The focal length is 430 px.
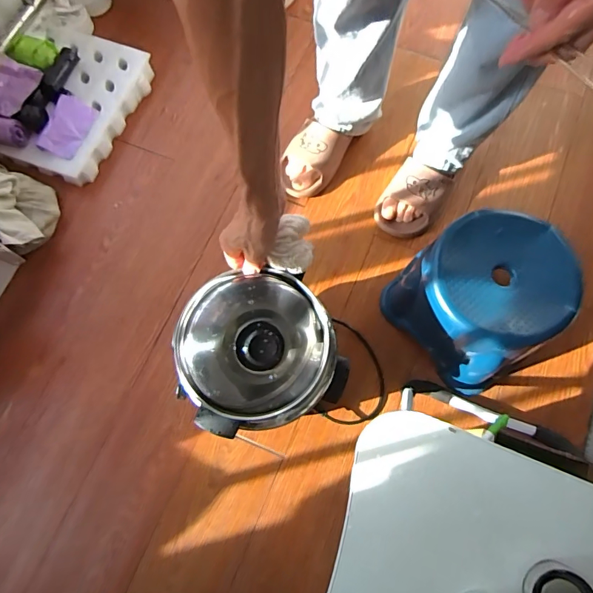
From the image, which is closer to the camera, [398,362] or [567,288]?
[567,288]

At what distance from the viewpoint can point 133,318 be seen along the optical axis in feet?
2.676

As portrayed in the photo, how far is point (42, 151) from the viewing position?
2.924ft

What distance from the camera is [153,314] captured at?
815mm

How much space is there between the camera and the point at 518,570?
0.489m

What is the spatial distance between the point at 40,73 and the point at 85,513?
0.849 metres

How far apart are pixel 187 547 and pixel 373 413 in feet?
1.212

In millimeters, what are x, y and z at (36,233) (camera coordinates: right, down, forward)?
(-495, -120, 822)

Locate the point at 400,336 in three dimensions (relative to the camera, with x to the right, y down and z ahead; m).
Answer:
(0.188, 0.072, 0.782)

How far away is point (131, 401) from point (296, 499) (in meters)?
0.334

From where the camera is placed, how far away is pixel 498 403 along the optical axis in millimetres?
748

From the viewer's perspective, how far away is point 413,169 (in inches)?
32.70

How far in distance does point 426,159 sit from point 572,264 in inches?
12.75

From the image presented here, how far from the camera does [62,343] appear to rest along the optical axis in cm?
80.5

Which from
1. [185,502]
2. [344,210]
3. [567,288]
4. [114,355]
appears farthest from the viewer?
[344,210]

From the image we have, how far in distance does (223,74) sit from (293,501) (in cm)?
62.7

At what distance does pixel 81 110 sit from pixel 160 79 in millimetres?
194

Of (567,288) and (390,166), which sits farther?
(390,166)

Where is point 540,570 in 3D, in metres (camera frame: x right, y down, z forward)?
(0.271, 0.304, 0.481)

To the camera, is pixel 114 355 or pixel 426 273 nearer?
pixel 426 273

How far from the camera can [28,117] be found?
0.865 m

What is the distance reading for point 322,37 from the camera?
26.32 inches

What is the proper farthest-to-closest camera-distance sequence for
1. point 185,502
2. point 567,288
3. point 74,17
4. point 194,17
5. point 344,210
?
point 74,17, point 344,210, point 185,502, point 567,288, point 194,17
